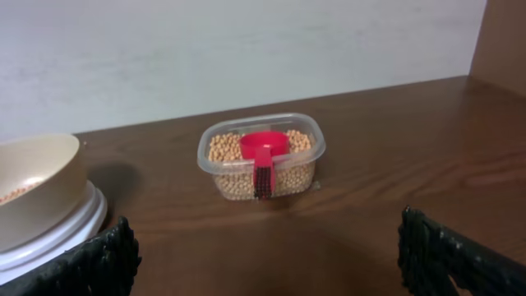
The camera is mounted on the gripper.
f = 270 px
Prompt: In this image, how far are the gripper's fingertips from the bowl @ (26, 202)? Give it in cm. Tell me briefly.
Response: Around 27.0 centimetres to the bowl @ (26, 202).

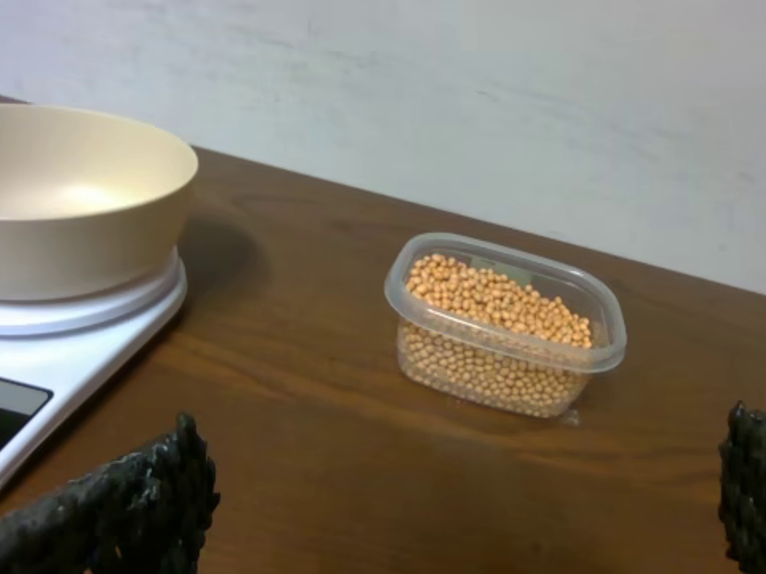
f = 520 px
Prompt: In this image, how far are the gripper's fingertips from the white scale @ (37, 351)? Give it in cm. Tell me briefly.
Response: Around 29.1 centimetres to the white scale.

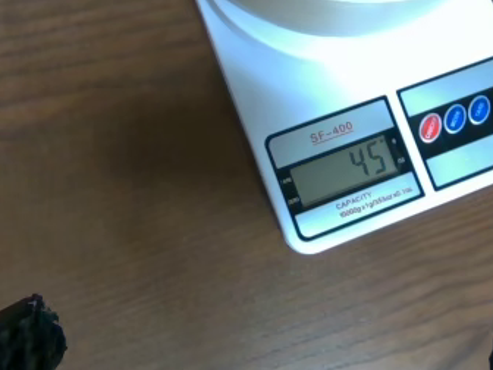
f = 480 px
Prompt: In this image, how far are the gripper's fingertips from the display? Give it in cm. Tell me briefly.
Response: Around 15.3 centimetres to the display.

